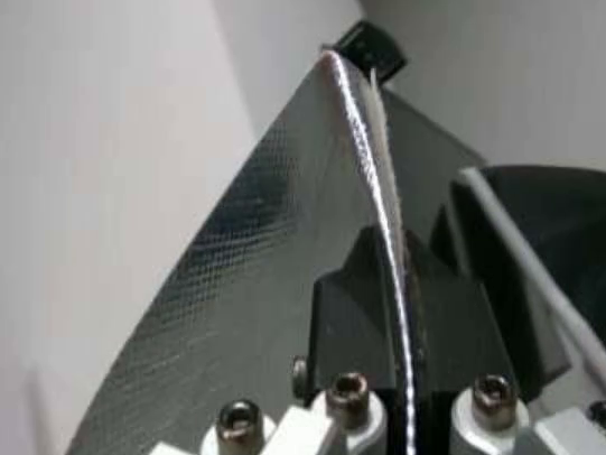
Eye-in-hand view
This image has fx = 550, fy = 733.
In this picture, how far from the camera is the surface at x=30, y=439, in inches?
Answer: 57.3 in
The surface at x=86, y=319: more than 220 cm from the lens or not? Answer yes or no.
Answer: no
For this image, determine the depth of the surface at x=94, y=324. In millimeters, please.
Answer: 1430 mm
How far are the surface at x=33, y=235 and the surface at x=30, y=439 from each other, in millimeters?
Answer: 435 mm
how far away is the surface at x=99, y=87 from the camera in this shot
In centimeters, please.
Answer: 149.9 cm
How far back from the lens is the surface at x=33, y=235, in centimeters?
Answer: 162.5 cm
